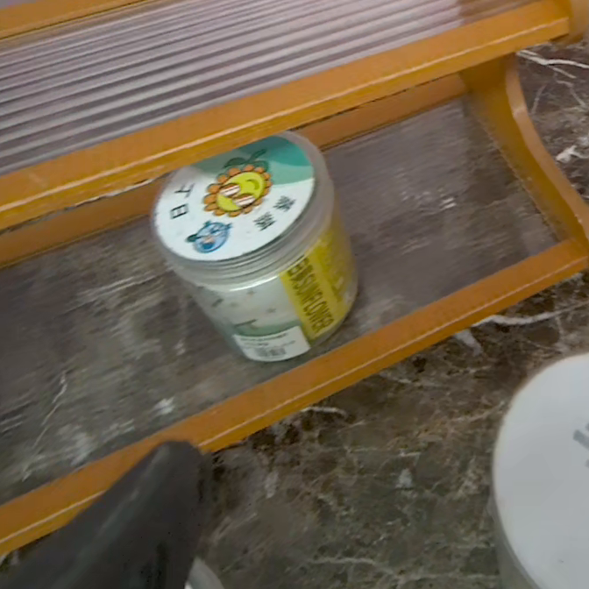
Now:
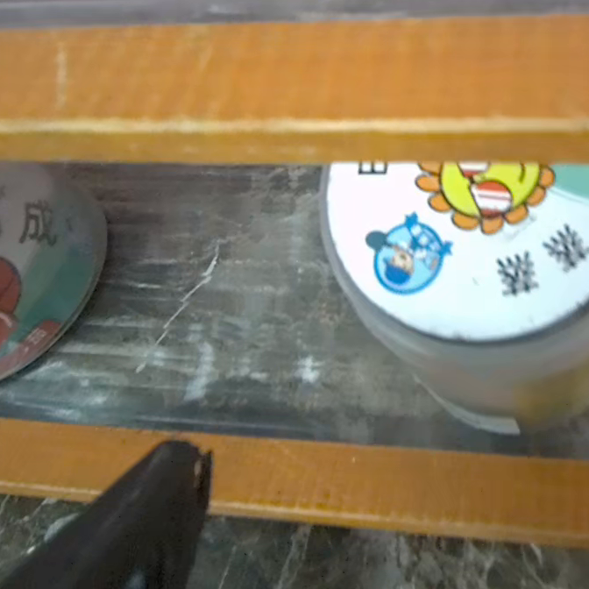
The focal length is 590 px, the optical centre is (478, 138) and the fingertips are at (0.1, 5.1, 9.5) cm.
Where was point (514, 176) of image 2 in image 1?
[253, 188]
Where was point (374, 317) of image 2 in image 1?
[199, 272]
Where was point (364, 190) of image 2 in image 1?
[178, 223]
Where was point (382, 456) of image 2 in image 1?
[231, 401]
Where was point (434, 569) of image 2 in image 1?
[285, 455]
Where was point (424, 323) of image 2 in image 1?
[226, 255]
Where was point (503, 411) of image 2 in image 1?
[289, 322]
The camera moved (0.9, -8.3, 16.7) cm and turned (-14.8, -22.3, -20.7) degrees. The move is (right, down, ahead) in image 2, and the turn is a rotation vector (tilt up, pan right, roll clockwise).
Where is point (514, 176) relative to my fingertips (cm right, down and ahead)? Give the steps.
Match in image 1: (253, 188)
Lens distortion: small
With the camera's turn undone = (253, 188) rotated by (14.8, 22.3, 20.7) degrees = (511, -2)
Shift in y = -2 - 176 = -178 px
Pixels from centre = -2 - 138 = -140 px
Depth = (focal length · move down - pixels from centre · move ahead) / shift = (590 · (-8.3) - (-140) · 16.7) / (-178) = (-4897 - (-2338)) / (-178) = -2559 / (-178) = 14.4 cm
Right of the camera = (x - centre x) · depth / focal length = (514 - 478) · 14.4 / 590 = 0.9 cm
Down from the camera = (y - centre y) · depth / focal length = (176 - 138) · 14.4 / 590 = 0.9 cm
From the fingertips = (right, down, depth) - fingertips = (0.9, 0.9, 14.4) - (0.1, 5.1, 9.5) = (0.8, -4.2, 4.9) cm
Would the fingertips close on that exact spot? no
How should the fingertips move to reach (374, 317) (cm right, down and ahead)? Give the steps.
Match in image 1: (199, 272)
Lens distortion: small
With the camera's turn undone = (199, 272) rotated by (14.8, 22.3, 20.7) degrees = (445, 57)
Shift in y = 57 - 317 = -260 px
Pixels from centre = 57 - 138 = -81 px
Depth = (focal length · move down - pixels from centre · move ahead) / shift = (590 · (-8.3) - (-81) · 16.7) / (-260) = (-4897 - (-1352.7)) / (-260) = -3544.3 / (-260) = 13.6 cm
Right of the camera ≈ -2.4 cm
Down from the camera ≈ 3.9 cm
From the fingertips = (right, down, depth) - fingertips = (-2.4, 3.9, 13.6) - (0.1, 5.1, 9.5) = (-2.5, -1.2, 4.1) cm
Would the fingertips close on that exact spot? no
